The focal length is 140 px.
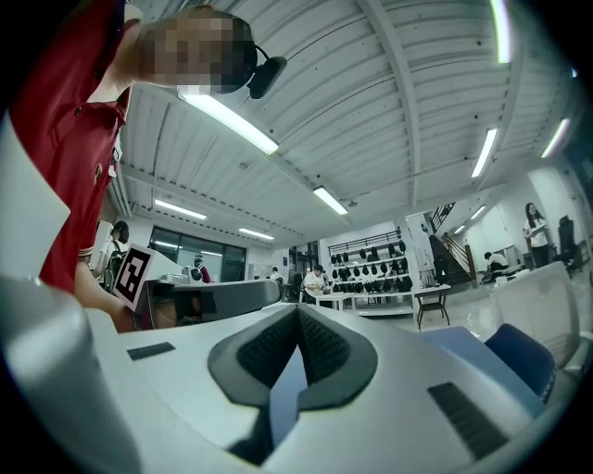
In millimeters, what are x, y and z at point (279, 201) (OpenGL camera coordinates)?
(-490, 837, -3270)

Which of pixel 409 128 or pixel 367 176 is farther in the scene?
pixel 367 176

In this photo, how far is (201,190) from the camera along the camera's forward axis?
2.655m

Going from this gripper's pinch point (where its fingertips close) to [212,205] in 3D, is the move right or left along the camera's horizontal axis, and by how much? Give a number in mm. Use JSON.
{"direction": "left", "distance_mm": 2134}

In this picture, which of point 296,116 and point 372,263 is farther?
point 372,263

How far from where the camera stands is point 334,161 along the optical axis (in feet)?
7.108

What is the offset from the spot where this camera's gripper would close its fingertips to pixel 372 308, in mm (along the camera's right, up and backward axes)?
(1885, -1816, -3011)

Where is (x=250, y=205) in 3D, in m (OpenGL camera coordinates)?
(-1.251, 0.770, -3.402)

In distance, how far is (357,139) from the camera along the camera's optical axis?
5.670ft

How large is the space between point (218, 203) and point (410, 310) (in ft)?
17.169

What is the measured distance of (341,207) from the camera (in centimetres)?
290.8

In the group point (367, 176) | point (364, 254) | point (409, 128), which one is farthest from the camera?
point (364, 254)

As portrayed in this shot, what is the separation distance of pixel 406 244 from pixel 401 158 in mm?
1966

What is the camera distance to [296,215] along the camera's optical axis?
12.907 ft

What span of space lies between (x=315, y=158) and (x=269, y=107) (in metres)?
1.058

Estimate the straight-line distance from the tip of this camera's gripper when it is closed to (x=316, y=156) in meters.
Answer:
2.405

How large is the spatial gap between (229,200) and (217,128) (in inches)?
72.75

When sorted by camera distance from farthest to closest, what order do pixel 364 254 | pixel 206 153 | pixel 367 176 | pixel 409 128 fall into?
pixel 364 254 → pixel 367 176 → pixel 206 153 → pixel 409 128

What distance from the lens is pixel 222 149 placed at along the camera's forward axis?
5.971 feet

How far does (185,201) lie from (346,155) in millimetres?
3651

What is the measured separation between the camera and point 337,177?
253.9 cm

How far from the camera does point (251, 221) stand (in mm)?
3986

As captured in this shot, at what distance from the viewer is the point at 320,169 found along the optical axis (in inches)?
93.02

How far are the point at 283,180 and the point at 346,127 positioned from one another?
4.776ft

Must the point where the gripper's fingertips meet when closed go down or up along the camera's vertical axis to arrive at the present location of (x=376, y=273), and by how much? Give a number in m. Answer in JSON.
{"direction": "down", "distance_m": 0.865}

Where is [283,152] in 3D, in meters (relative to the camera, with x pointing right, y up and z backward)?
(-0.247, 1.312, -1.982)

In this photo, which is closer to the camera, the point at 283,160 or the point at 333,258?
the point at 283,160
